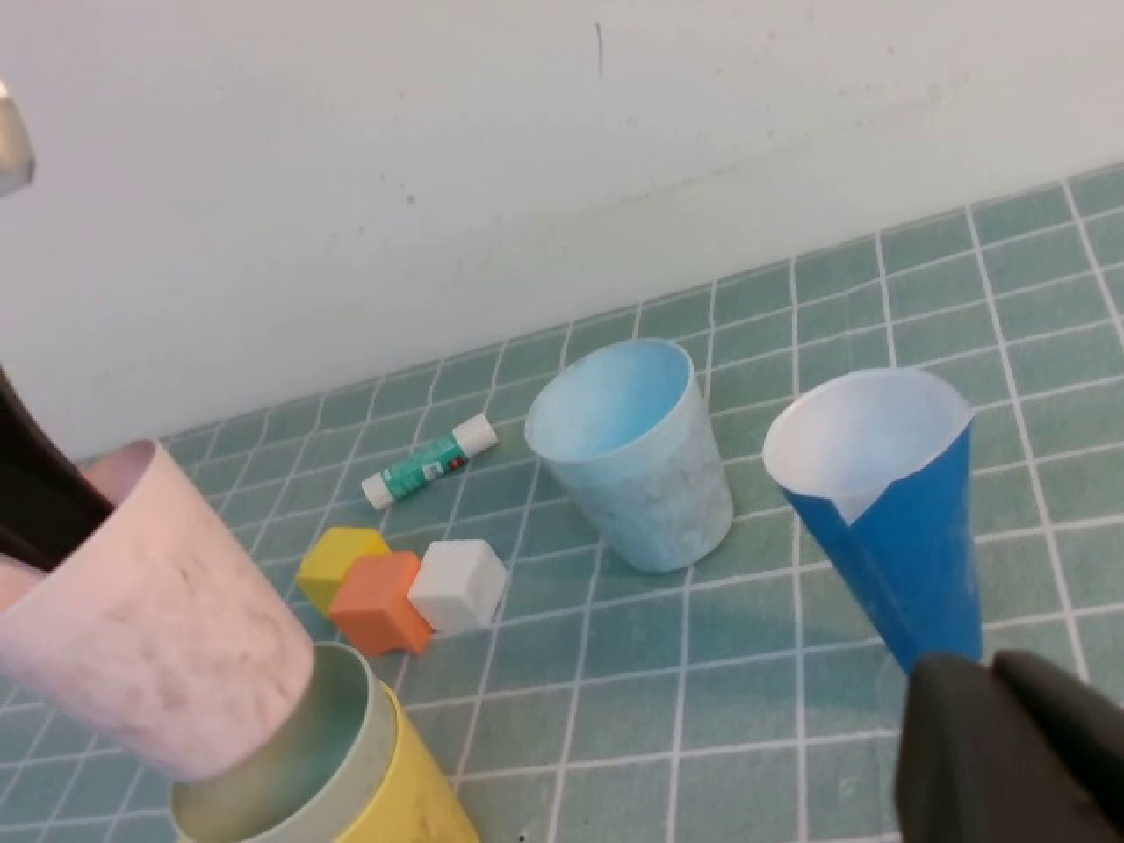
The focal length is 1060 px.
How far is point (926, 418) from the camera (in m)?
0.322
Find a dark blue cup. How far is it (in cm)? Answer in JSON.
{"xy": [887, 510], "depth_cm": 29.9}
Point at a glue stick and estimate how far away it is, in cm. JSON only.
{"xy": [429, 459], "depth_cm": 63.4}
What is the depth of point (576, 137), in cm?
61.7
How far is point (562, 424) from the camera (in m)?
0.496
